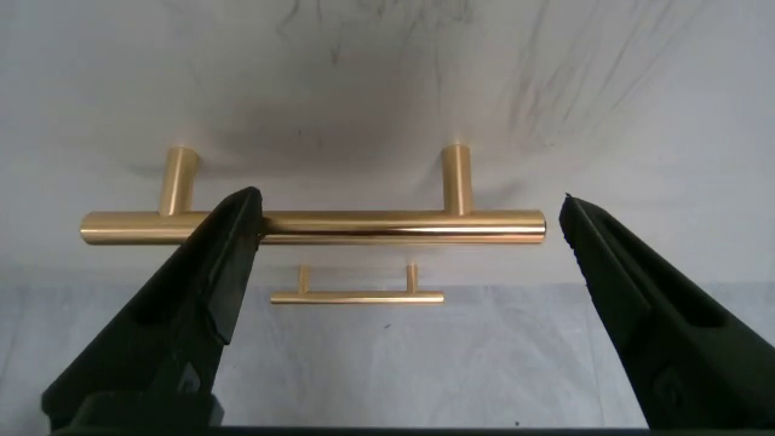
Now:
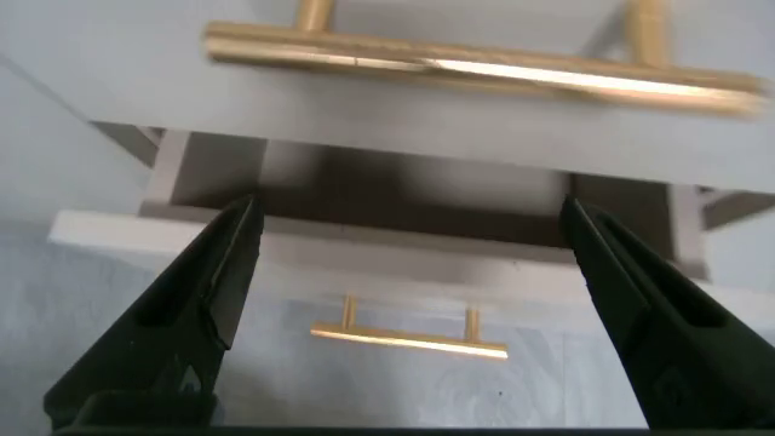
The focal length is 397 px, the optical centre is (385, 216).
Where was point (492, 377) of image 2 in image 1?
[500, 400]
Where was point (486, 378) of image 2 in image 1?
[492, 403]
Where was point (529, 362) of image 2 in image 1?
[548, 373]
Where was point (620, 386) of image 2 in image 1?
hidden
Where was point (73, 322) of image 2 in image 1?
out of view
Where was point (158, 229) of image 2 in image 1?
out of view
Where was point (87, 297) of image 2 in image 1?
out of view
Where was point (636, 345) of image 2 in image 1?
on the gripper
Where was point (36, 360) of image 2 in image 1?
out of view
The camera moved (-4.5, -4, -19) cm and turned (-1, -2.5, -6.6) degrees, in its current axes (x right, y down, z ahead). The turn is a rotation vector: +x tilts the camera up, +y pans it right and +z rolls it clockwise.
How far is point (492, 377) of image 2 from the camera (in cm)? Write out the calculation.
Match in image 1: (500, 400)
Lens distortion: small
Without the rotation = (500, 400) rotated by (1, 2.5, 6.6) degrees = (496, 407)
Parallax in y = 407 − 377 = 30 px
Pixels from centre = 407 − 216 = 191 px
Depth = (focal length × move down − pixels from centre × move ahead) / parallax = (397 × (-4) − 191 × (-19)) / 30 = (-1588 − (-3629)) / 30 = 2041 / 30 = 68.0 cm
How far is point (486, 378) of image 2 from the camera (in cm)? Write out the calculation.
Match in image 1: (492, 403)
Lens distortion: small
Without the rotation = (492, 403) rotated by (1, 2.5, 6.6) degrees = (488, 409)
Parallax in y = 409 − 378 = 31 px
Pixels from centre = 409 − 216 = 193 px
Depth = (focal length × move down − pixels from centre × move ahead) / parallax = (397 × (-4) − 193 × (-19)) / 31 = (-1588 − (-3667)) / 31 = 2079 / 31 = 67.1 cm
